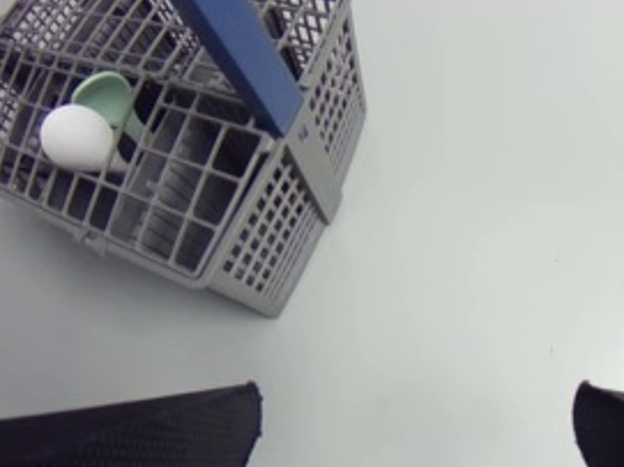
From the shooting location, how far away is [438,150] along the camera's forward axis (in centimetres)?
31.2

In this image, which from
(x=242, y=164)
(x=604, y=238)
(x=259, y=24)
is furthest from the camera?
(x=604, y=238)

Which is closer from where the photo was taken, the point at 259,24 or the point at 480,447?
the point at 259,24

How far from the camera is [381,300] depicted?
292 mm

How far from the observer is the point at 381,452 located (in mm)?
268

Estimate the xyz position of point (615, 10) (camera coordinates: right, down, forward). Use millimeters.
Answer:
(216, -173, 316)

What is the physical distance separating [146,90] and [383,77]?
17.2 cm

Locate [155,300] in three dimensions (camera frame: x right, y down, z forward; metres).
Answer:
(-0.102, 0.041, 0.325)

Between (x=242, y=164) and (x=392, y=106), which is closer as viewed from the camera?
(x=242, y=164)

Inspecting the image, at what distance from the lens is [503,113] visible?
310 mm

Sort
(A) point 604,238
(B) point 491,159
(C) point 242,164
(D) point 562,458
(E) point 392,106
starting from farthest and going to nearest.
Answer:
(E) point 392,106 → (B) point 491,159 → (A) point 604,238 → (D) point 562,458 → (C) point 242,164

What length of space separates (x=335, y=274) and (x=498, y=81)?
0.538ft

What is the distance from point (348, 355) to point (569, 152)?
182 mm

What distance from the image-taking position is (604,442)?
87 mm

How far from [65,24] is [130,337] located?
0.195m

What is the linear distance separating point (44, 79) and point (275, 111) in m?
0.146

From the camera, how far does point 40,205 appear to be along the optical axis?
222 mm

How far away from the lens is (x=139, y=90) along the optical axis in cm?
21.8

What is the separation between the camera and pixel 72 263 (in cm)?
34.9

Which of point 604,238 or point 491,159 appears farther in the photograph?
point 491,159

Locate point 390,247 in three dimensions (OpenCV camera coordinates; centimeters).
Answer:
(4.5, 0.8, 30.0)

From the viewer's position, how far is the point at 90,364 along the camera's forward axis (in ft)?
1.062

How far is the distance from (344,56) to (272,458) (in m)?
0.220
